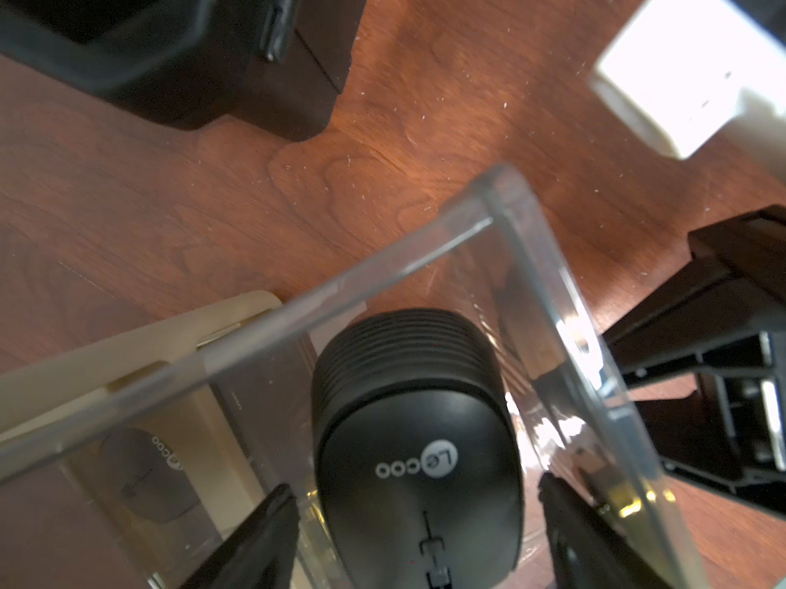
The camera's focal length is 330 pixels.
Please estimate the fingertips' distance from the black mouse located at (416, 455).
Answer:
0.019 meters
